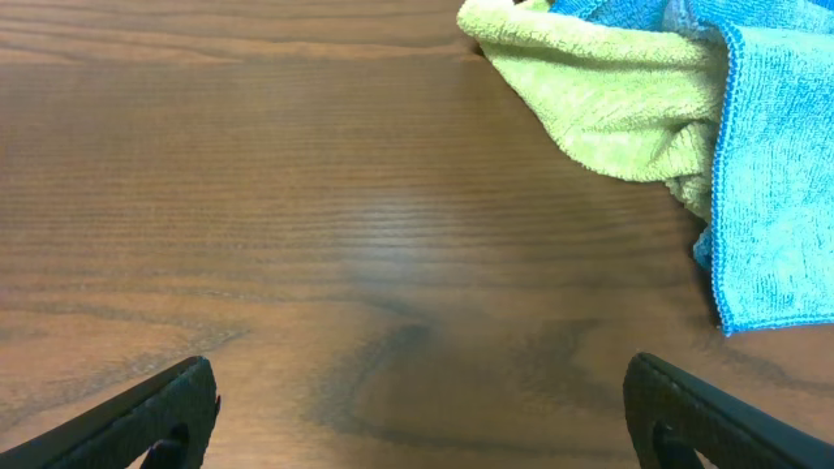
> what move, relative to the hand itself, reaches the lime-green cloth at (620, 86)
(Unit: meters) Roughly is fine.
About 0.11 m to the right, 0.05 m up and 0.16 m forward.
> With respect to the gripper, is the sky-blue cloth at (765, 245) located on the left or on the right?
Hmm, right.
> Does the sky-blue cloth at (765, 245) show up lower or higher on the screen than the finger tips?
The sky-blue cloth at (765, 245) is higher in the 2D image.
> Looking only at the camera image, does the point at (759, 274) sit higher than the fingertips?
Yes.
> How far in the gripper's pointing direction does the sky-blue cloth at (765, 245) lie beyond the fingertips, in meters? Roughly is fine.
0.10 m in the pointing direction.
